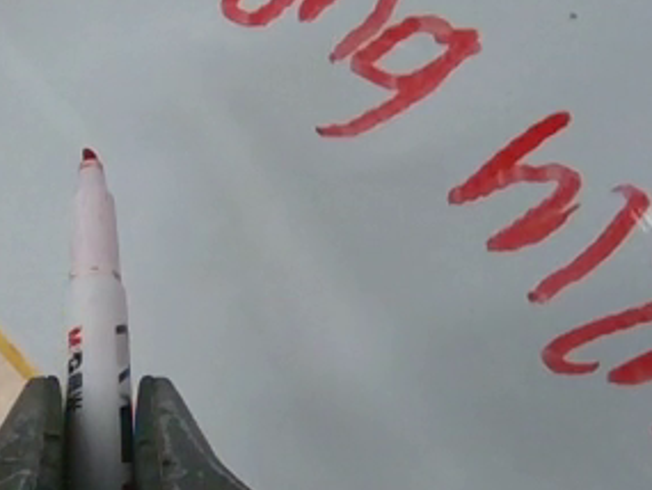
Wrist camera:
- what is distance of the spot at (33, 271) to the camera
Measure in metres.
- 0.265 m
- What depth does the camera see the spot at (358, 218) at (metres)?
- 0.207 m
- Depth estimate for the spot at (30, 26), please. Measure in metres.
- 0.226 m
